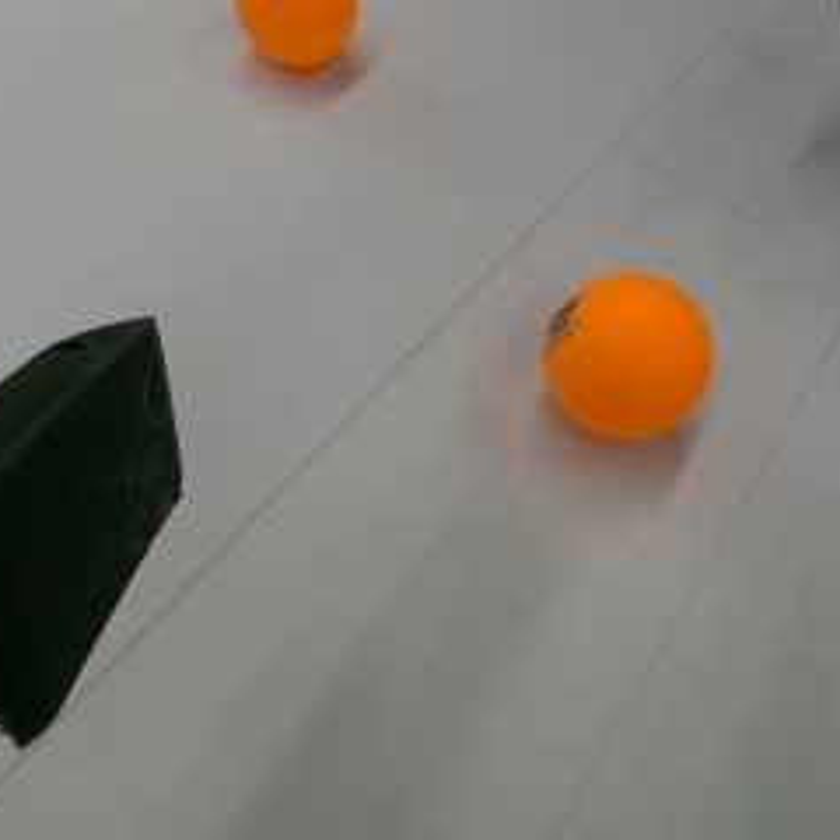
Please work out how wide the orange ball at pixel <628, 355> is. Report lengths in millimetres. 38 millimetres
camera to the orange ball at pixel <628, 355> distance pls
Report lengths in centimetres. 16.8 centimetres
